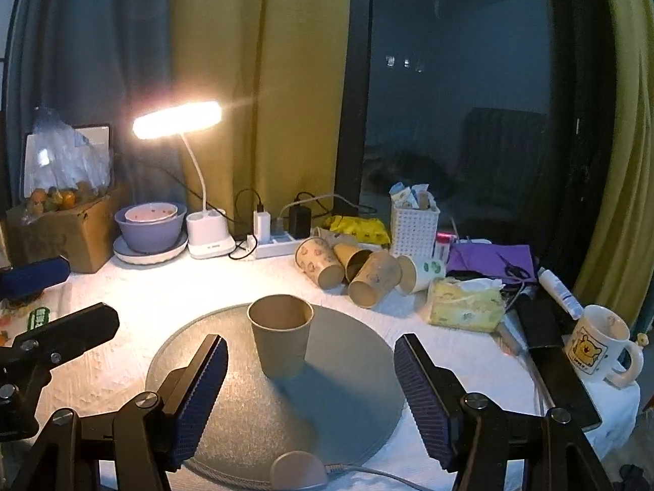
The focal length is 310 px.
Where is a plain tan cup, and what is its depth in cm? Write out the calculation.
Location: (279, 318)
Edges: (276, 295), (296, 374)
Span in the image = √((296 - 276)² + (374 - 295)²) = 81 px
Physical span ≈ 9.7 cm
Depth = focal length × physical span / span in the image = 310 × 9.7 / 81 = 37.1 cm
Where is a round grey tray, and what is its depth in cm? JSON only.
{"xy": [338, 412], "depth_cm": 30.5}
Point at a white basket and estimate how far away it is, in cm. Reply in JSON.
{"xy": [414, 228], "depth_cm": 64.1}
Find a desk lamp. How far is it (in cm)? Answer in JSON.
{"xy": [209, 239], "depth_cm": 66.8}
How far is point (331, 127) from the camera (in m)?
0.62
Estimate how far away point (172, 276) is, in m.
0.55
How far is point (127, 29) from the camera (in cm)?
47.4
